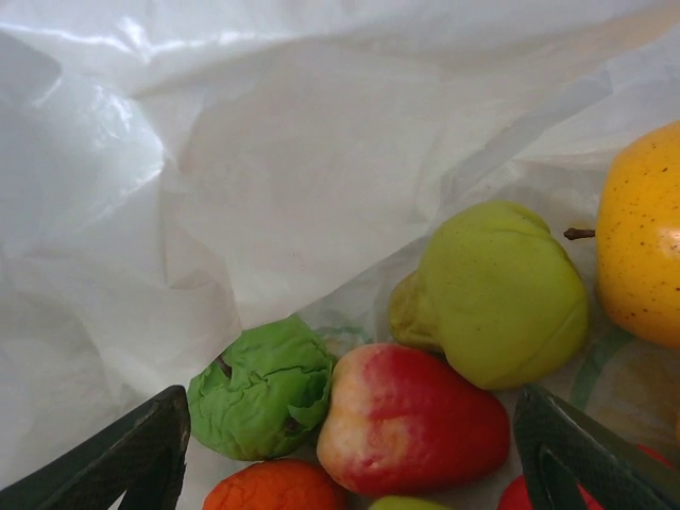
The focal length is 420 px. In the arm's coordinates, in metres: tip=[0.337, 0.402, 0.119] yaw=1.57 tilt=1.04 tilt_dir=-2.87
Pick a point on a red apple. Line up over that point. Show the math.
Red apple: pixel (409, 429)
Where the gripper would land: (432, 440)
Offset right in the picture ≈ -0.008 m
Offset up in the picture ≈ 0.004 m
Picture right, in the arm's axes = (cos(yaw), sin(yaw)) = (cos(1.57), sin(1.57)) = (0.001, 1.000)
Picture up, in the arm's axes = (-sin(yaw), cos(yaw)) = (-1.000, 0.001)
Move = offset right * picture right + offset up * picture up = -0.008 * (0.001, 1.000) + 0.004 * (-1.000, 0.001) = (-0.004, -0.008) m
Target = tip + move = (0.337, 0.402) + (-0.004, -0.008) = (0.333, 0.394) m
Distance to move = sqrt((-0.004)^2 + (-0.008)^2) = 0.009 m
Lined up already (within 0.02 m)? 0.009 < 0.02, so yes
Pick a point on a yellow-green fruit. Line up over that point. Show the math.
Yellow-green fruit: pixel (494, 296)
Where the gripper would land: (432, 440)
Offset right in the picture ≈ 0.031 m
Offset up in the picture ≈ 0.041 m
Picture right, in the arm's axes = (cos(yaw), sin(yaw)) = (cos(1.57), sin(1.57)) = (0.001, 1.000)
Picture up, in the arm's axes = (-sin(yaw), cos(yaw)) = (-1.000, 0.001)
Move = offset right * picture right + offset up * picture up = 0.031 * (0.001, 1.000) + 0.041 * (-1.000, 0.001) = (-0.041, 0.031) m
Target = tip + move = (0.337, 0.402) + (-0.041, 0.031) = (0.296, 0.433) m
Distance to move = sqrt((-0.041)^2 + 0.031^2) = 0.051 m
Lined up already (within 0.02 m)? 0.051 >= 0.02, so no
